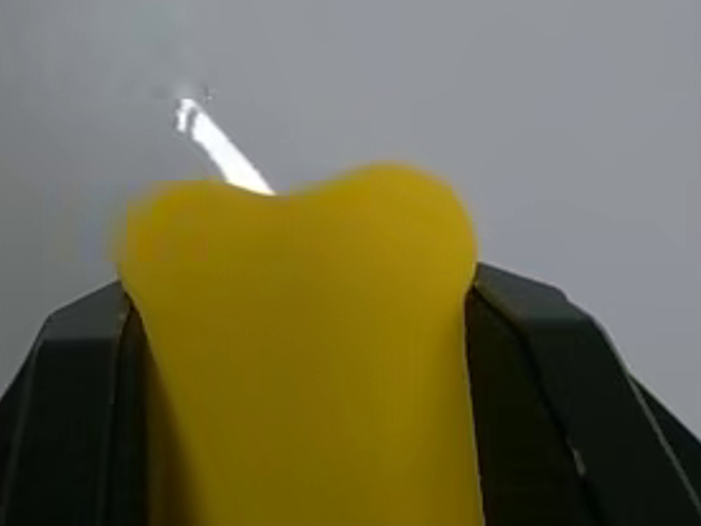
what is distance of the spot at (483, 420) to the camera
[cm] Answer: 8.7 centimetres
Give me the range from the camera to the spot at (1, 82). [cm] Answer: 12.7 centimetres
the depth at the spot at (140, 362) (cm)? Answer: 8.6 centimetres
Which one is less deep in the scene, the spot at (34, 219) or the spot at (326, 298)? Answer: the spot at (326, 298)
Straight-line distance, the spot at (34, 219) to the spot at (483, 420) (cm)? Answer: 6.2 centimetres
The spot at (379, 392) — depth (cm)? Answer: 8.8 centimetres
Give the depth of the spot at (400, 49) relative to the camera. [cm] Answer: 12.6 centimetres
